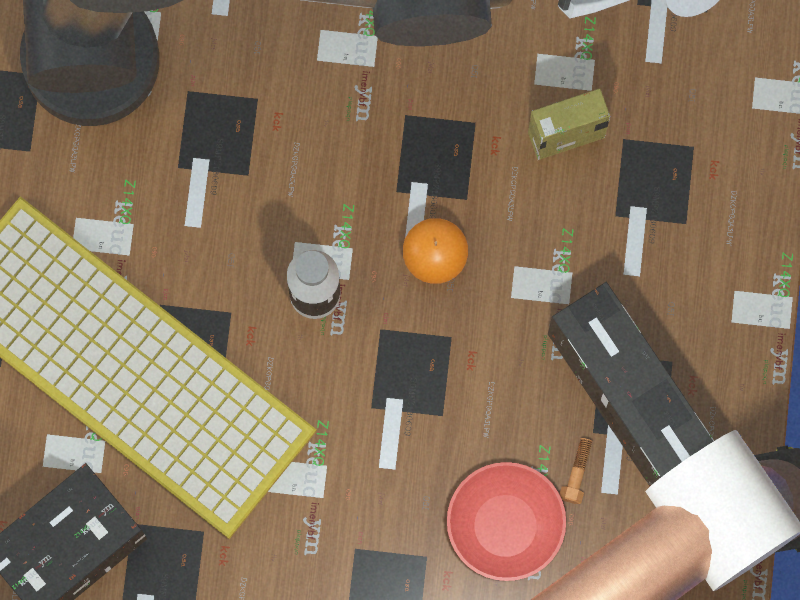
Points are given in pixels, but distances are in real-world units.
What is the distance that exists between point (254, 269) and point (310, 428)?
0.537ft

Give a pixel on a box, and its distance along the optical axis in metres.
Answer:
(568, 124), 3.203 metres

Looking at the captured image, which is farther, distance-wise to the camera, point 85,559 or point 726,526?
point 85,559

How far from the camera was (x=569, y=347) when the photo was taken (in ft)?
10.426

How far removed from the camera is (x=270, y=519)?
322.1 cm

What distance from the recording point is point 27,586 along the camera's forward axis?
3139mm

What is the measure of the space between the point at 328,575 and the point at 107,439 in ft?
0.792

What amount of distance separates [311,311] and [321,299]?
0.172 feet

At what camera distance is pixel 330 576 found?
10.536 ft

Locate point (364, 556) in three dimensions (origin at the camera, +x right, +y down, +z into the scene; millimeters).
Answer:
(-33, 238, 3215)

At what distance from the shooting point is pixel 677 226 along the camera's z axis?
3.275 metres

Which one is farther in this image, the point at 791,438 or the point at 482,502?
the point at 791,438

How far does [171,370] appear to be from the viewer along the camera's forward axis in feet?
10.610

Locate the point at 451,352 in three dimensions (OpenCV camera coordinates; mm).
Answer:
(48, 49, 3252)

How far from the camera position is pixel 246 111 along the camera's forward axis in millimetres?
3296

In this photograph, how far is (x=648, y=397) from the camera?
3.150 m

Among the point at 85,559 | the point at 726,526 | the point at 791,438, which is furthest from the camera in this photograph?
the point at 791,438

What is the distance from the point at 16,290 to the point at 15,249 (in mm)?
39

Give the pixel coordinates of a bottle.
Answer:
(313,284)
